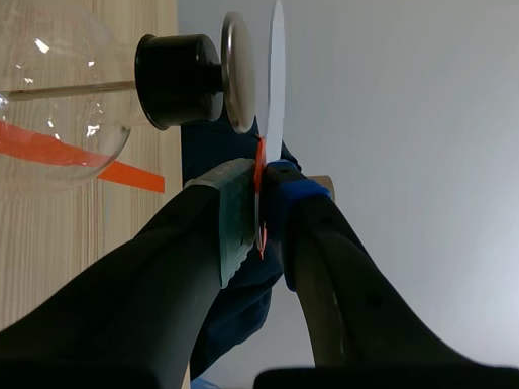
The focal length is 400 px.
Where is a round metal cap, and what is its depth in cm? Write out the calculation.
Location: (236, 70)
Endpoints: (233, 12), (244, 133)
Size in pixels = √((244 - 233)² + (133 - 12)²) = 121 px
Actual size ≈ 4.7 cm
Depth = focal length × actual size / size in pixels = 400 × 4.7 / 121 = 15.5 cm
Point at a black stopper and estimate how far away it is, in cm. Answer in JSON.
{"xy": [177, 78], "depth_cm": 15.0}
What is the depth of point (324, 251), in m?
0.079
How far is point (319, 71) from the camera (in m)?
0.991
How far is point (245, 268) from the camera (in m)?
0.574
